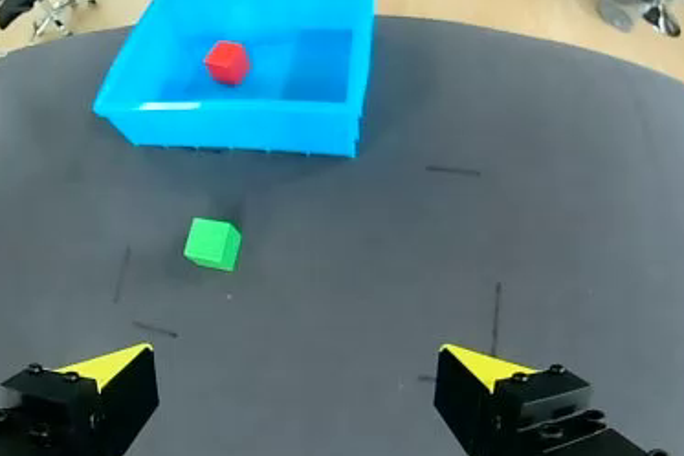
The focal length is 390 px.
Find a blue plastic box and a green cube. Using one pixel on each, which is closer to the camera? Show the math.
Blue plastic box: pixel (303, 24), depth ~ 36.5 cm
Green cube: pixel (213, 240), depth ~ 27.6 cm
Comparison: 27.6 < 36.5
Closer: green cube
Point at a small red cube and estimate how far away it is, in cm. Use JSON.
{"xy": [226, 61], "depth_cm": 33.5}
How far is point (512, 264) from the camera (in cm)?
26.2
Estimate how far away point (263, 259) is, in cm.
29.6
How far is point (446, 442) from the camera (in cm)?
22.5
